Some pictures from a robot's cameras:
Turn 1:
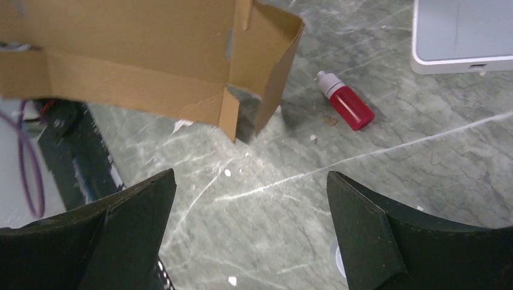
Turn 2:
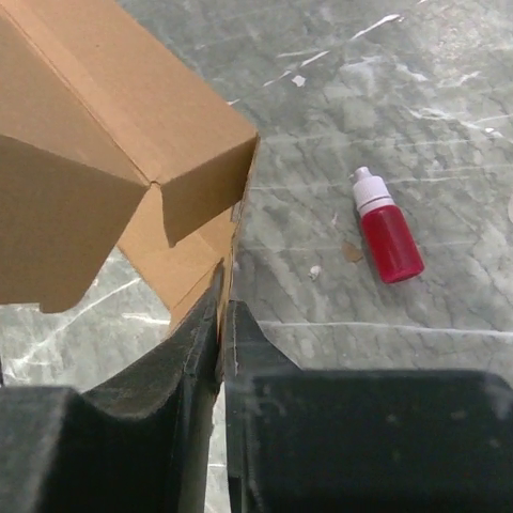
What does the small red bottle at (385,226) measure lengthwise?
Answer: 6.0 cm
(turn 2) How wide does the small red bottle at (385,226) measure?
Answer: 2.0 cm
